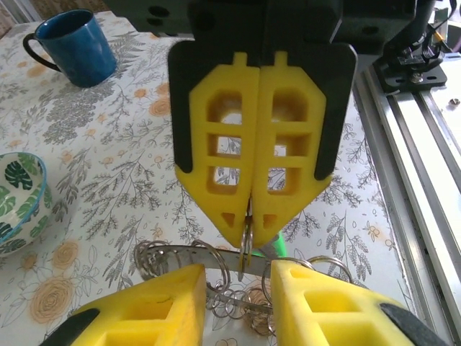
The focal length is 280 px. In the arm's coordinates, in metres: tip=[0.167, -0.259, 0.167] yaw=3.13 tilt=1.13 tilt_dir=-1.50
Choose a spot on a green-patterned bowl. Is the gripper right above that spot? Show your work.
Green-patterned bowl: at (24, 190)
Spot straight below the gripper: (273, 341)
Error right in the picture ≈ -0.269 m
Error up in the picture ≈ 0.152 m
Picture right, in the arm's axes = (cos(yaw), sin(yaw)) = (cos(3.13), sin(3.13)) = (-1.000, 0.012)
Picture up, in the arm's axes = (-sin(yaw), cos(yaw)) = (-0.012, -1.000)
Move = error right × picture right + error up × picture up = -0.269 × (-1.000, 0.012) + 0.152 × (-0.012, -1.000) = (0.267, -0.155) m
Goal = tip + move = (0.167, -0.259) + (0.267, -0.155) = (0.434, -0.414) m
Distance to move = √(0.267² + (-0.155)²) = 0.309 m
Lined up (within 0.02 m)? 0.309 ≥ 0.02, so no
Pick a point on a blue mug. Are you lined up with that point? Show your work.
Blue mug: at (70, 36)
Spot straight below the gripper: (273, 341)
Error right in the picture ≈ -0.238 m
Error up in the picture ≈ 0.357 m
Picture right, in the arm's axes = (cos(yaw), sin(yaw)) = (cos(3.13), sin(3.13)) = (-1.000, 0.012)
Picture up, in the arm's axes = (-sin(yaw), cos(yaw)) = (-0.012, -1.000)
Move = error right × picture right + error up × picture up = -0.238 × (-1.000, 0.012) + 0.357 × (-0.012, -1.000) = (0.234, -0.360) m
Goal = tip + move = (0.167, -0.259) + (0.234, -0.360) = (0.401, -0.619) m
Distance to move = √(0.234² + (-0.360)²) = 0.429 m
Lined up (within 0.02 m)? 0.429 ≥ 0.02, so no
